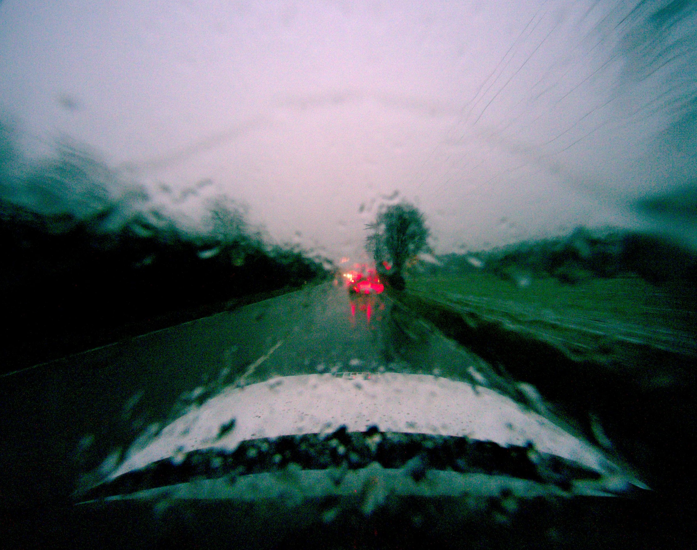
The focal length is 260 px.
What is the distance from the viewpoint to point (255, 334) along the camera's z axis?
6.76 metres

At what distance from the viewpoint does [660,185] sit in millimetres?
3891

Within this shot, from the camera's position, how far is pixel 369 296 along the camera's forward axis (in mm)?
18387

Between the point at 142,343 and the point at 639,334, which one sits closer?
the point at 639,334

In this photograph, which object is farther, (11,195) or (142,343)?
(11,195)

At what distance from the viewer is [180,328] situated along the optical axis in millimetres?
8136

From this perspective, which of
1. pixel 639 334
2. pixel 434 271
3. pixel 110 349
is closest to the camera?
pixel 639 334

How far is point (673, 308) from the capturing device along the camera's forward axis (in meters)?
3.65

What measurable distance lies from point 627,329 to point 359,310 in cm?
1490

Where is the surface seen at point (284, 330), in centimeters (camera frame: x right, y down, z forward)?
(-194, 160, 735)

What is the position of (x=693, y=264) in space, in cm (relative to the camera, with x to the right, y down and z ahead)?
(482, -13, 369)

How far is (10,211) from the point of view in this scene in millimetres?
7885

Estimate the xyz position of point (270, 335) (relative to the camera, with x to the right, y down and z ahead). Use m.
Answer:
(-2.13, 1.57, 6.67)

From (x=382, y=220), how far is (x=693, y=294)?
2956 cm

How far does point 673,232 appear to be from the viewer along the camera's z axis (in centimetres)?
393

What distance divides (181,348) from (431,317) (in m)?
7.25

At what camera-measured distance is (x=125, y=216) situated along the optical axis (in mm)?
12214

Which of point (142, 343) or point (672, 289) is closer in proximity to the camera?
point (672, 289)

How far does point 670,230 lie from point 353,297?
15.4 m

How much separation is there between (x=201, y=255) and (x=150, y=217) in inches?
145

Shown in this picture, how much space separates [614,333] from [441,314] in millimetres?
5569

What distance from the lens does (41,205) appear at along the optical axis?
8.55 m

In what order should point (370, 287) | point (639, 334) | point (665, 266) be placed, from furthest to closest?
point (370, 287)
point (639, 334)
point (665, 266)
